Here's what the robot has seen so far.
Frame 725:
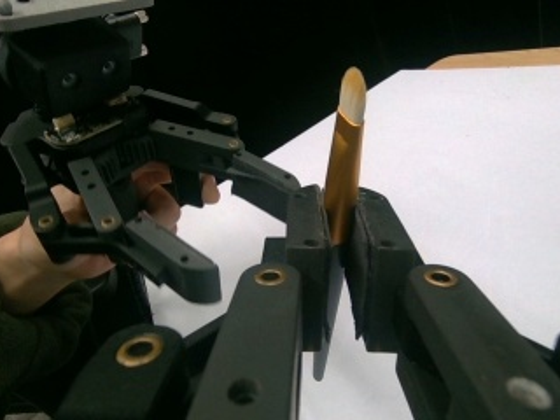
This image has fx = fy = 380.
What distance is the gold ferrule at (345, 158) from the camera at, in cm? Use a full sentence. The z-distance from the camera to the gold ferrule at (345, 158) is 9.2 cm.
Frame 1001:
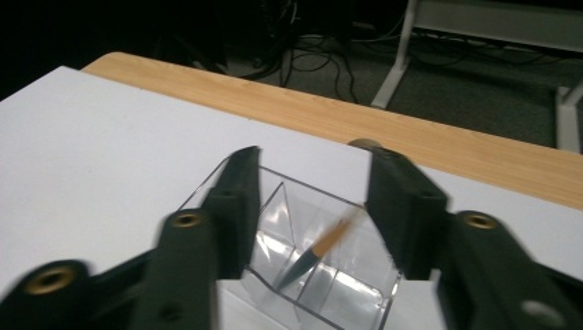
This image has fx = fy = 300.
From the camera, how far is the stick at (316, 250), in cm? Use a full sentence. The distance between the camera and the stick at (316, 250) comes out to 16.9 cm.
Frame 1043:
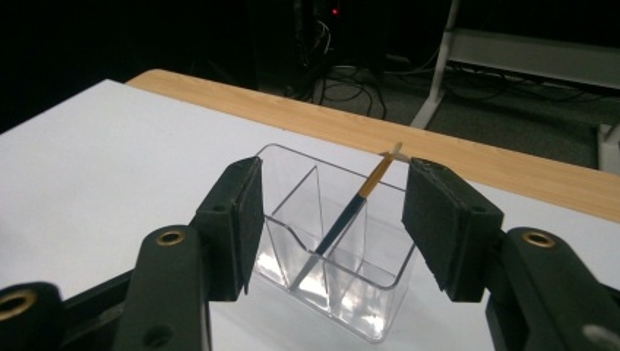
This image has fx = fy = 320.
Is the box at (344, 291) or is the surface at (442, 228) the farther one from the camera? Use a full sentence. As for the box at (344, 291) and the surface at (442, 228), the farther away is the box at (344, 291).
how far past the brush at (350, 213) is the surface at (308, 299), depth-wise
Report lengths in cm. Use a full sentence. With the brush at (350, 213) set to zero depth, the surface at (308, 299) sits at 3.9 cm.
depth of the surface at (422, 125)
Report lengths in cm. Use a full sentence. In camera coordinates, the surface at (422, 125) has a depth of 151.7 cm.
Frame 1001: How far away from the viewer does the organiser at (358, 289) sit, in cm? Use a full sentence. Measured from the camera, the organiser at (358, 289) is 23.4 cm away.
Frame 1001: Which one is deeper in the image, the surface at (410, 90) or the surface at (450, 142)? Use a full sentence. Of the surface at (450, 142) and the surface at (410, 90), the one sitting further away is the surface at (410, 90).
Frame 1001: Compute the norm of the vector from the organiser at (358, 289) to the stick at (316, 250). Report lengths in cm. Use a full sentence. The actual distance between the organiser at (358, 289) and the stick at (316, 250) is close to 9.0 cm.
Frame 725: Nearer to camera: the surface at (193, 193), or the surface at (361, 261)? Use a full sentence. Depth-wise, of the surface at (193, 193) and the surface at (361, 261), the nearer is the surface at (361, 261).
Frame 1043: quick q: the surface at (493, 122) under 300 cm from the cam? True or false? true
